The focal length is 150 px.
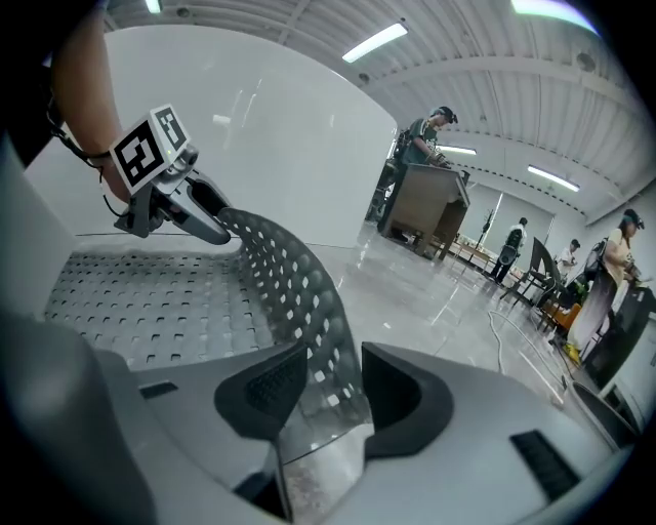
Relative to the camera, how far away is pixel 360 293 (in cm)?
34.4

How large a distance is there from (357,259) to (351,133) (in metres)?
0.436

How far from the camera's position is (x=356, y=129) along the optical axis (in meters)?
0.412

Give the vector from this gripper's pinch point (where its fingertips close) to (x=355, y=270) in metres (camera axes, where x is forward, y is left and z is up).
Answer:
(0.355, -0.077, 0.040)

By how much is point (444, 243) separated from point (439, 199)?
777mm

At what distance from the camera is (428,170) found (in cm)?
106.0

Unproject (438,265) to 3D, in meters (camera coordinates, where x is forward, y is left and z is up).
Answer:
(1.164, -0.901, 0.007)

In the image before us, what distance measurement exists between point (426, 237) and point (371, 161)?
2.933 feet

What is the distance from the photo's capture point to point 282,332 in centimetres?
17.9

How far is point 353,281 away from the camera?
1.280 ft

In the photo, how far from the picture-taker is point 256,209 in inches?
15.78

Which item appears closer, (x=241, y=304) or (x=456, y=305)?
(x=241, y=304)

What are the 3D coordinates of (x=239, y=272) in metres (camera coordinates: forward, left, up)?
(0.265, 0.173, -0.012)

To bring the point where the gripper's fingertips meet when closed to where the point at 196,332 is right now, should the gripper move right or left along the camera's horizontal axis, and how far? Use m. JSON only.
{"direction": "left", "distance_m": 0.150}

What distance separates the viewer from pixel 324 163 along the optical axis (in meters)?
0.430

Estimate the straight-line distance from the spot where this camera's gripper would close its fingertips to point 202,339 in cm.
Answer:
14.4

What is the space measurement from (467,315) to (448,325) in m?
0.200

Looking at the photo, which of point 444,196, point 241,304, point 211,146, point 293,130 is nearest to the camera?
point 241,304

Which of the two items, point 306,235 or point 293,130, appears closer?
point 293,130

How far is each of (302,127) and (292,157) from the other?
9.1cm

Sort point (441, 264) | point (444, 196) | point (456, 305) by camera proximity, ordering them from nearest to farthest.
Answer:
1. point (456, 305)
2. point (444, 196)
3. point (441, 264)

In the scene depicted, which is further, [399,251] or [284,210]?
[399,251]

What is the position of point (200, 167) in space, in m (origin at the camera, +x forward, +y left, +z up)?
(0.270, 0.317, 0.237)

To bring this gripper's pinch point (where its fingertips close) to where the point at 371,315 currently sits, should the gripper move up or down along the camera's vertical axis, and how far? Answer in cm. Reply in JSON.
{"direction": "down", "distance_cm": 4.1}

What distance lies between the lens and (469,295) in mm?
667

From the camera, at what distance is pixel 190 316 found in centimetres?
15.1

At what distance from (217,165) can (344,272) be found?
1.421 ft
